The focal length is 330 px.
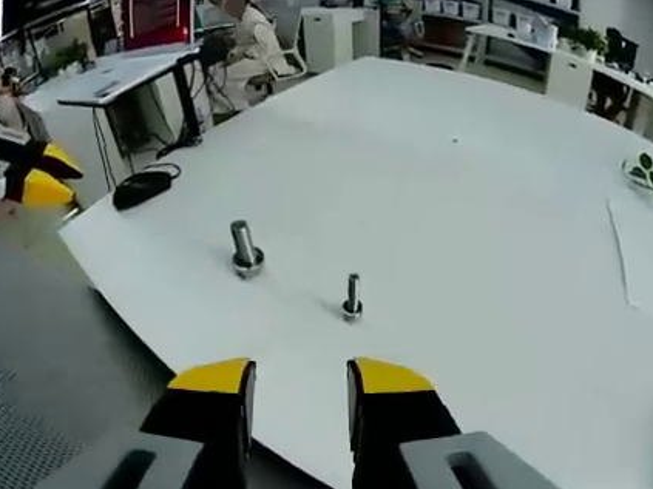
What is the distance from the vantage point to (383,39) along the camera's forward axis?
3710 mm

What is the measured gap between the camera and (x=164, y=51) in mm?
600

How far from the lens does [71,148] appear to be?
60.78 inches

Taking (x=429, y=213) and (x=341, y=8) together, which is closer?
(x=429, y=213)

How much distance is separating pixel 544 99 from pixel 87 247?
1268mm

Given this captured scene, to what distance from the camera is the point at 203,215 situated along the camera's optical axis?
1.464 feet

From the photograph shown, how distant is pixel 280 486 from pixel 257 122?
26.50 inches

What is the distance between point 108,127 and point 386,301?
6.929ft

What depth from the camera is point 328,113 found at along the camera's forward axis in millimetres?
693

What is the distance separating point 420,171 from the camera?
50.7cm

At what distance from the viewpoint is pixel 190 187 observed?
0.499 meters

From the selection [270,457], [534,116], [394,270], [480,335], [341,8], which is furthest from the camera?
[341,8]

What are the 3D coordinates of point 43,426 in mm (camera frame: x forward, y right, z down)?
(206, -288, 208)

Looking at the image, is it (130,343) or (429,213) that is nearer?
(130,343)

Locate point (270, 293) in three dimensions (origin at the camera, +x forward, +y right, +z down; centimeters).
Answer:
(34.5, -5.9, 5.4)

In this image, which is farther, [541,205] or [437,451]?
[541,205]

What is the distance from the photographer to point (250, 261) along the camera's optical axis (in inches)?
13.84

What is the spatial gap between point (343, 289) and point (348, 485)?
0.659ft

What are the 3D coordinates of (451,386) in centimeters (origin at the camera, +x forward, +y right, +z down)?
(26.2, 11.6, 12.9)

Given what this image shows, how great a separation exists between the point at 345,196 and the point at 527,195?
0.305m

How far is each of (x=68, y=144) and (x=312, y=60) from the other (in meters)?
2.856

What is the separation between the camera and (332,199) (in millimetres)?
461

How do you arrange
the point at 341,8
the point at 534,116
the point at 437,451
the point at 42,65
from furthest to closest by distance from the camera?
the point at 341,8 → the point at 42,65 → the point at 534,116 → the point at 437,451
